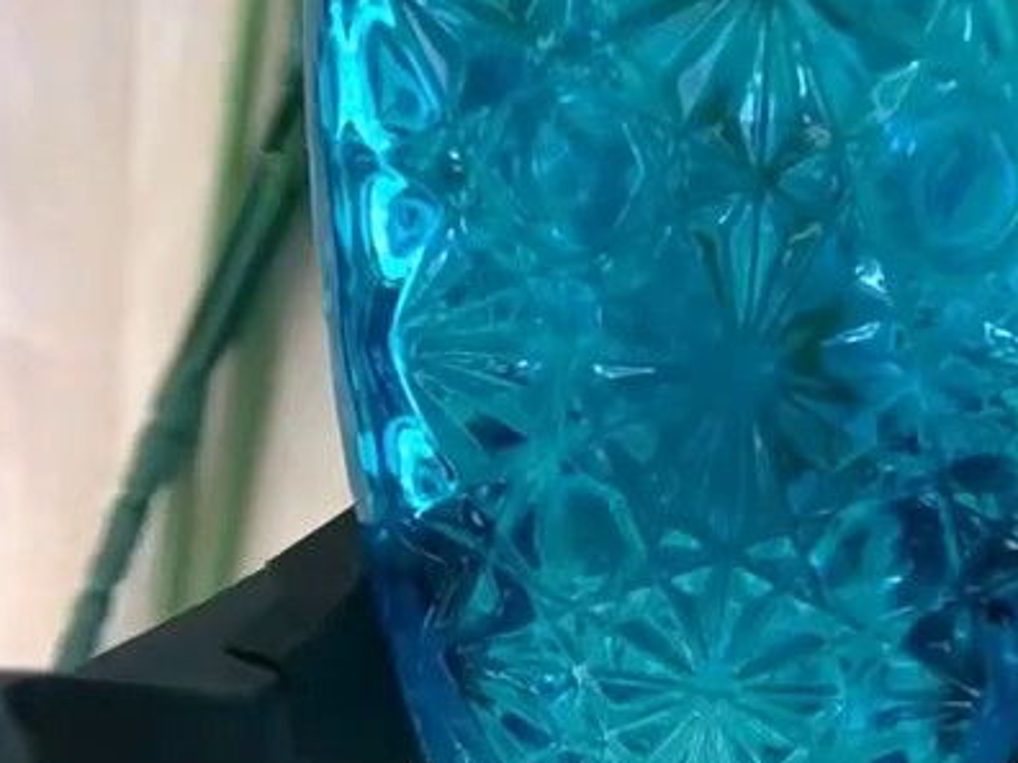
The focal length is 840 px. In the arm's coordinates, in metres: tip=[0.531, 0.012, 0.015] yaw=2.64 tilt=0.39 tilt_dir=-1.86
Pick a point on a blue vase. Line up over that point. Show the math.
Blue vase: at (764, 283)
Where the gripper would land: (692, 513)
Offset right in the image ≈ 0.006 m
Offset up in the image ≈ 0.024 m
Image right, in the arm's axes = (cos(yaw), sin(yaw)) = (cos(2.64), sin(2.64)) = (-0.877, 0.481)
Image up, in the arm's axes = (-sin(yaw), cos(yaw)) = (-0.481, -0.877)
Move = offset right * image right + offset up * image up = 0.006 * (-0.877, 0.481) + 0.024 * (-0.481, -0.877) = (-0.017, -0.018) m
Goal = tip + move = (0.531, 0.012) + (-0.017, -0.018) = (0.514, -0.006) m
Distance to move = sqrt((-0.017)^2 + (-0.018)^2) = 0.025 m
Lined up already (within 0.02 m)? 0.025 >= 0.02, so no
